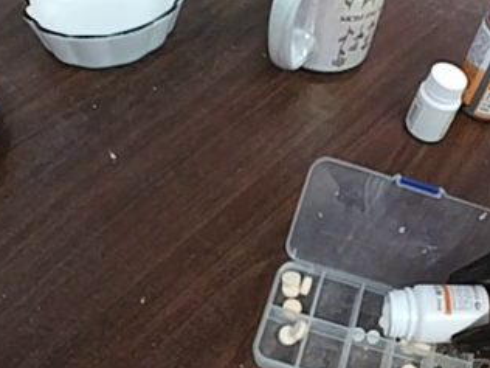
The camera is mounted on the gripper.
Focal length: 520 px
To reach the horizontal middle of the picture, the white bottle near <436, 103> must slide left.
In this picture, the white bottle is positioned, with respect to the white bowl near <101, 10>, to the right.
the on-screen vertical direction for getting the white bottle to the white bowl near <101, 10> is up
